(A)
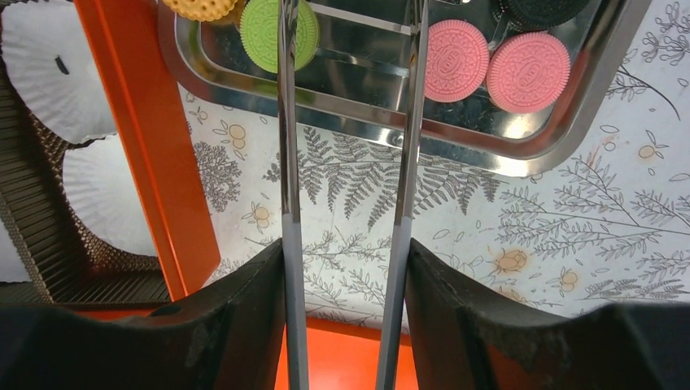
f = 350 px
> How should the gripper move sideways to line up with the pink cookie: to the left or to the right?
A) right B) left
A) right
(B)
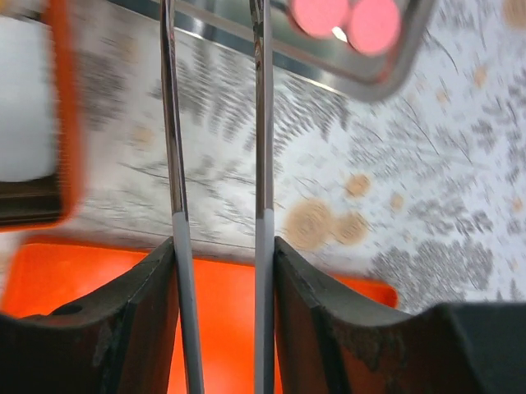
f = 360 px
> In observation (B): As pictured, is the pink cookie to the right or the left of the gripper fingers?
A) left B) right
B) right
